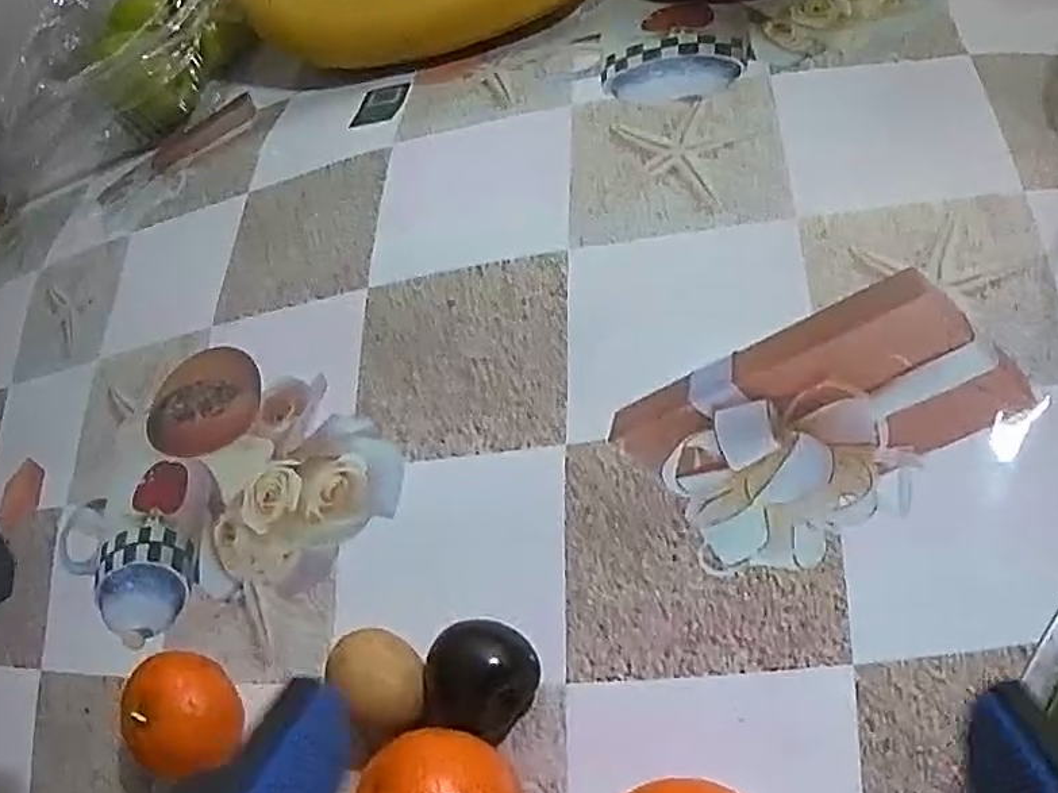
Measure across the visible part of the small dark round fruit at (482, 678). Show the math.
True size ~ 2.6 cm
Opposite edges: (426, 661), (535, 695)
Size in pixels = sqrt((535 - 426)**2 + (695 - 661)**2) = 114 px
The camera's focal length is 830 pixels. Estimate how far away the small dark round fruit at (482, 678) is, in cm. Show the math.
Depth = focal length * true size / size in pixels = 830 * 2.6 / 114 = 18.9 cm
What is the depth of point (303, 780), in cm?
9.2
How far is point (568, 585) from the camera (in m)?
0.199
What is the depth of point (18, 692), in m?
0.227
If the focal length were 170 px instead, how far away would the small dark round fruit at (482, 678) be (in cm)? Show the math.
Depth = focal length * true size / size in pixels = 170 * 2.6 / 114 = 3.9 cm
